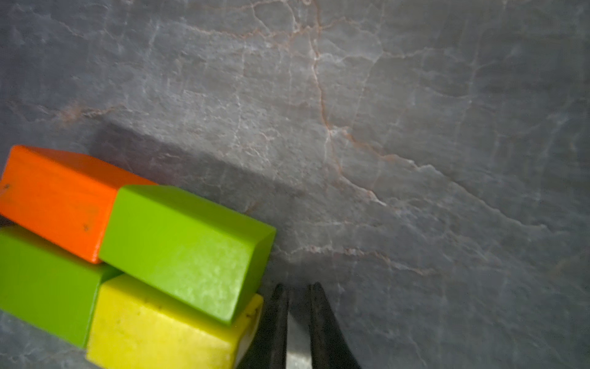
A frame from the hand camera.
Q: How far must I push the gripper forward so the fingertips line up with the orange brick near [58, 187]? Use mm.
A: around 12 mm
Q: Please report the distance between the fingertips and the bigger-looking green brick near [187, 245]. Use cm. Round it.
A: around 5 cm
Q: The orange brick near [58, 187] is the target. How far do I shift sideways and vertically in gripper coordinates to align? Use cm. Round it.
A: 10 cm left, 5 cm up
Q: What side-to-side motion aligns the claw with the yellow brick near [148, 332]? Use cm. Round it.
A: 5 cm left
